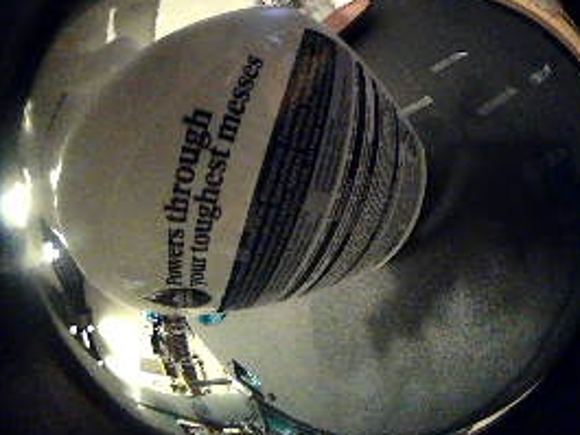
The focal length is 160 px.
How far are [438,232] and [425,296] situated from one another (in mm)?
43

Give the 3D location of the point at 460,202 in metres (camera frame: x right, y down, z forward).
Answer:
(0.109, -0.003, 0.071)

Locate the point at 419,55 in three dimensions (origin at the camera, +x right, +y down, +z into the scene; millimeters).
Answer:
(145, -179, 88)

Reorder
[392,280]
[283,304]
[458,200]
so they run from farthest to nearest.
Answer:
[283,304], [392,280], [458,200]

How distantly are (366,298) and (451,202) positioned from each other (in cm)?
9.2

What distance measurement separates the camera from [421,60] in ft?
0.284

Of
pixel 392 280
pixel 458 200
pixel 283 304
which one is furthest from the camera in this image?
pixel 283 304

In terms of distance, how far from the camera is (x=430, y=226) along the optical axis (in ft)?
0.286

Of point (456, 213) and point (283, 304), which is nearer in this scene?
point (456, 213)

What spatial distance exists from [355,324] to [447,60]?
0.880 ft

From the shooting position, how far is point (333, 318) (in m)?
0.130

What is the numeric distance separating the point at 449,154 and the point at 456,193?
31mm

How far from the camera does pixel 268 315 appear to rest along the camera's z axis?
19.8cm

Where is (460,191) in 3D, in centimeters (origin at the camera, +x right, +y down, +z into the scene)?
(11.1, -1.0, 7.1)

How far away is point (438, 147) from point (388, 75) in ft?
0.399

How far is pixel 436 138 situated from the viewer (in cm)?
8.4

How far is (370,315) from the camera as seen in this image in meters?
0.107

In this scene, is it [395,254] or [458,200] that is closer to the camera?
[458,200]

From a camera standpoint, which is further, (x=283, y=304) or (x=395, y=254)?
(x=283, y=304)

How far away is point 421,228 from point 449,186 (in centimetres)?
3.6

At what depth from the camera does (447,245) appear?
0.250ft

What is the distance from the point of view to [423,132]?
0.093 m

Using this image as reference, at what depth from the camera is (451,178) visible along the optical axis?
76 mm
